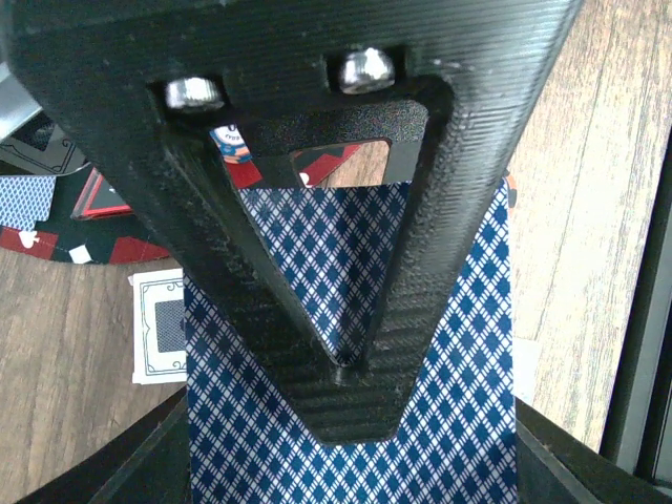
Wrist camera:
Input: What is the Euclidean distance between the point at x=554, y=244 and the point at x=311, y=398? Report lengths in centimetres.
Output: 20.3 cm
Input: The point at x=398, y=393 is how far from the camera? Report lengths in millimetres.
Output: 68 mm
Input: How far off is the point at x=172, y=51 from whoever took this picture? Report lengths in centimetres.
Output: 4.4 cm
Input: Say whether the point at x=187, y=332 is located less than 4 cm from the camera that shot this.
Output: no
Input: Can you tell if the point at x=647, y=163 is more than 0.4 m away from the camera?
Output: no
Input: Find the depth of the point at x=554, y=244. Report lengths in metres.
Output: 0.226 m
